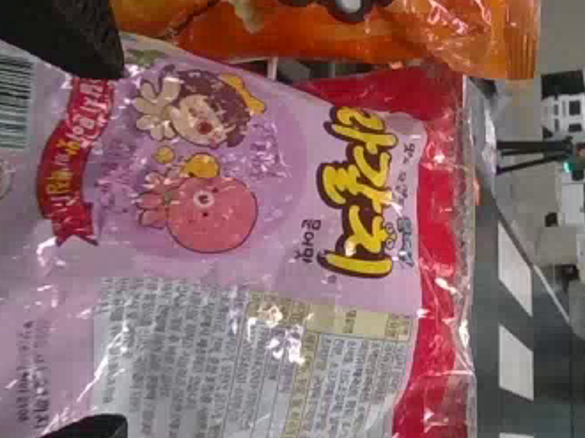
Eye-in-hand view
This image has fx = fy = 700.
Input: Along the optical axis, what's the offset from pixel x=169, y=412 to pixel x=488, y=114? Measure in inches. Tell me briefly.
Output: Approximately 54.3 inches.
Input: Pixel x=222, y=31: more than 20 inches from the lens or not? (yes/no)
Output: no
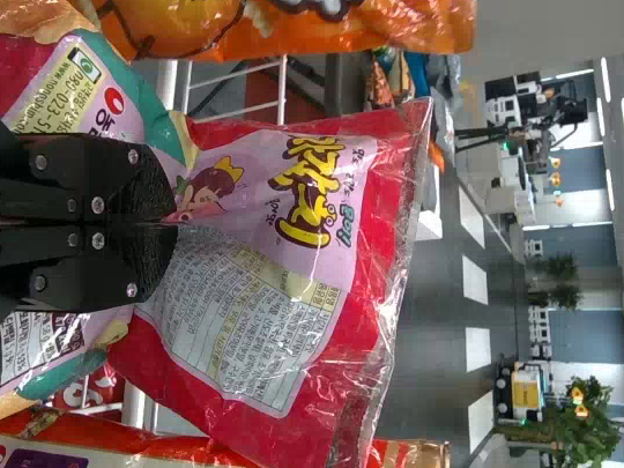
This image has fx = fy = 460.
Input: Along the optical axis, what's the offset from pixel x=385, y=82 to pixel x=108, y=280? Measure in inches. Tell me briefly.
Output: Approximately -37.7 inches.
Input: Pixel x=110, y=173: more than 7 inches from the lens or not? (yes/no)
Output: no
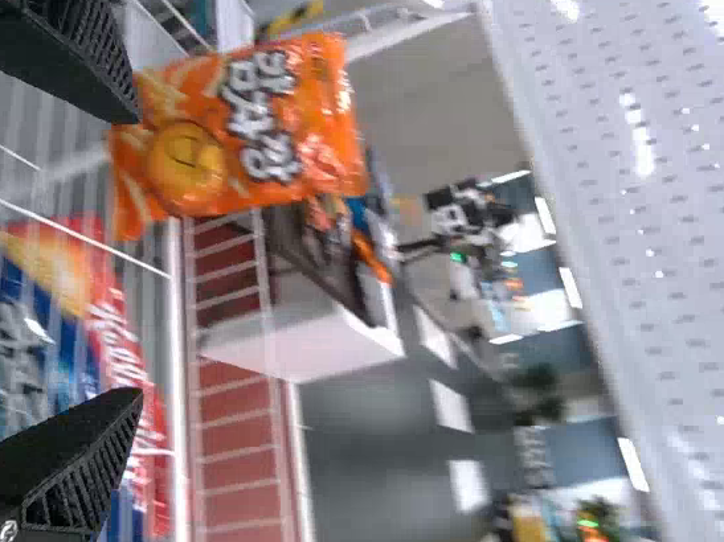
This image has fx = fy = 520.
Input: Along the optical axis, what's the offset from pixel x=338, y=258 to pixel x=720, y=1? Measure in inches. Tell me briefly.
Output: Approximately -42.3 inches.
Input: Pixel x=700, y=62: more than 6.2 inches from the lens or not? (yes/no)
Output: yes
